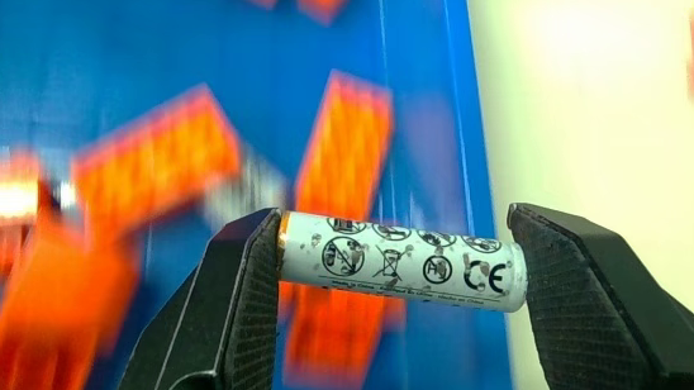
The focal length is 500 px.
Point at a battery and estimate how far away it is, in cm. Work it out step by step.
Location: (402, 262)
Opposite edges: (398, 296), (407, 228)
Size in pixels = √((407 - 398)² + (296 - 228)²) = 69 px
Physical size ≈ 1.3 cm
Depth = focal length × physical size / size in pixels = 500 × 1.3 / 69 = 9.4 cm
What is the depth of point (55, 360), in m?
0.153
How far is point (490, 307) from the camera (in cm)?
9.4
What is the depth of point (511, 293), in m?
0.091
